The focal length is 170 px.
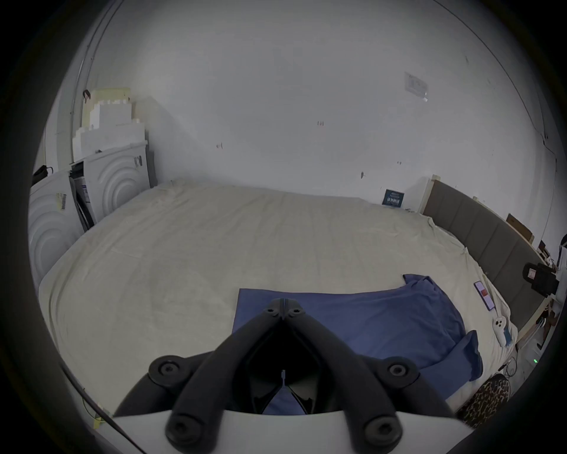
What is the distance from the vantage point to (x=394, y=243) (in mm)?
618

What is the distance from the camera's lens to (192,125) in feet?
3.026

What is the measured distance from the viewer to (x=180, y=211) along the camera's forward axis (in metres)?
0.662

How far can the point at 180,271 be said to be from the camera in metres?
0.389

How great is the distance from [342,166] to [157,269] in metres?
1.109

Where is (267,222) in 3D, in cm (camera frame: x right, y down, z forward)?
(-6.4, -1.9, 65.7)

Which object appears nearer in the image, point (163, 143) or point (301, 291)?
point (301, 291)

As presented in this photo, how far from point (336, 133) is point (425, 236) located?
2.639 feet

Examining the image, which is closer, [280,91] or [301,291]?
[301,291]

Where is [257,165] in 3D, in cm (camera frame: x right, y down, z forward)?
(-17.8, -41.0, 105.3)

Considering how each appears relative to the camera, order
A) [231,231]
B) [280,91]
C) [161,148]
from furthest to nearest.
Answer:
[161,148]
[280,91]
[231,231]

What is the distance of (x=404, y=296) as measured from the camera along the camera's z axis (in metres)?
0.375

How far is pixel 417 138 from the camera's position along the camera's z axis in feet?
2.755

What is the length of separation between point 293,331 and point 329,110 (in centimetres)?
112.7

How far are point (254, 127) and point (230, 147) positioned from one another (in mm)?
209

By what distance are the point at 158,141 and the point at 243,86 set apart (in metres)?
0.790

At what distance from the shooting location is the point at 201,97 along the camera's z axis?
819 mm

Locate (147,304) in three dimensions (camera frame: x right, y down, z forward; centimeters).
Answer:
(-32.0, 18.1, 27.9)

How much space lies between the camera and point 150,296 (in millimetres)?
299

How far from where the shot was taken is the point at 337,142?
944 millimetres

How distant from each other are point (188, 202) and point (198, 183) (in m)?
0.339

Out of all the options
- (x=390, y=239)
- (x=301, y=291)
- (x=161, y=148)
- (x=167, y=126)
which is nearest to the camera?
(x=301, y=291)

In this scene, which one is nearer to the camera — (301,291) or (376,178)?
(301,291)
